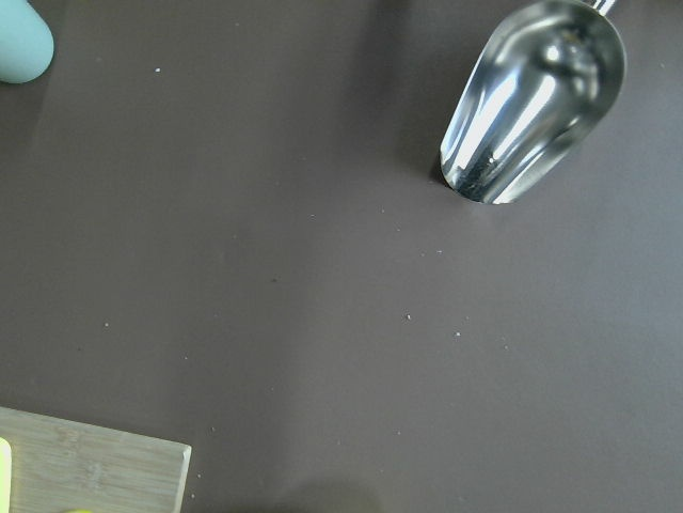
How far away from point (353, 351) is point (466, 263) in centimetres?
11.0

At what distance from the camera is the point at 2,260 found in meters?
0.376

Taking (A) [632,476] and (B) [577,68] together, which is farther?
(A) [632,476]

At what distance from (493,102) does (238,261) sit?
22.2 centimetres

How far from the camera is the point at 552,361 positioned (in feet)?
1.241

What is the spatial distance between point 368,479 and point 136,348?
7.99 inches

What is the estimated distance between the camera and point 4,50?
33.6cm

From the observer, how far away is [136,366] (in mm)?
376

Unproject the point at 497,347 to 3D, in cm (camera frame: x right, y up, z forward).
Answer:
(11.9, -7.1, 37.8)

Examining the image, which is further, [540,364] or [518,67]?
[540,364]

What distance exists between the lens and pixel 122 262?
377 millimetres

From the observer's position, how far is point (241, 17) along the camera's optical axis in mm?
382

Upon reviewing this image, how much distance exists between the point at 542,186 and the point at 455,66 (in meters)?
0.115

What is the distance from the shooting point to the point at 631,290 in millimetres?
380

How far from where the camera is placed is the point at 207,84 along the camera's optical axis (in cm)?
38.0

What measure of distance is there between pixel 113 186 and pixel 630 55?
1.352 feet

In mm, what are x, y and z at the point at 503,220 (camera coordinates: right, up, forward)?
(123, 26, 380)

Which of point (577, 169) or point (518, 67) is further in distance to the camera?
point (577, 169)

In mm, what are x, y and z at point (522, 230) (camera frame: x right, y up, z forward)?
(138, 19, 380)

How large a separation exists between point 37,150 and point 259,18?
19.8cm

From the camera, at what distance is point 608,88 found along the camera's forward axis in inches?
13.61
